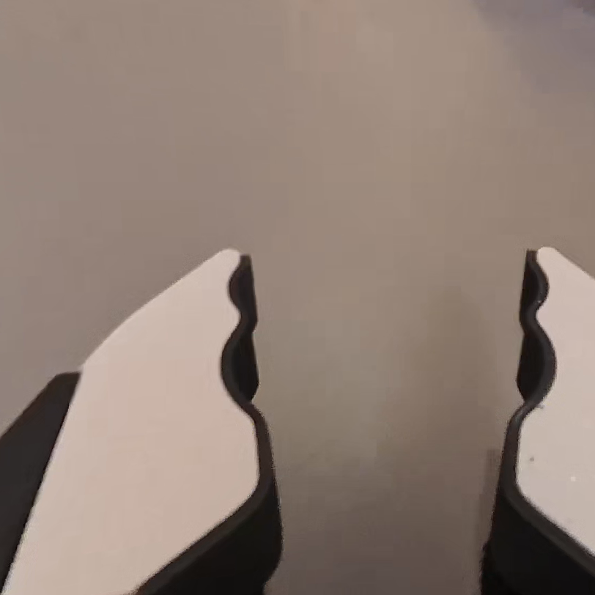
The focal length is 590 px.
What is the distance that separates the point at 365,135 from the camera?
237 mm

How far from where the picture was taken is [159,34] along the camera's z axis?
26.8cm

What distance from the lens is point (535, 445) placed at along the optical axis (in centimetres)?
7.3

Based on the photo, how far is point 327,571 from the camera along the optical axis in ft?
0.518

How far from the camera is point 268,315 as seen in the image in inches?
7.77

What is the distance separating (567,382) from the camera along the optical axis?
82mm

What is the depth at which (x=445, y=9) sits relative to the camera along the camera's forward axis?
10.93 inches

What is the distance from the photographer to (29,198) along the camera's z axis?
0.224 m

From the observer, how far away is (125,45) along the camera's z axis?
26.4cm
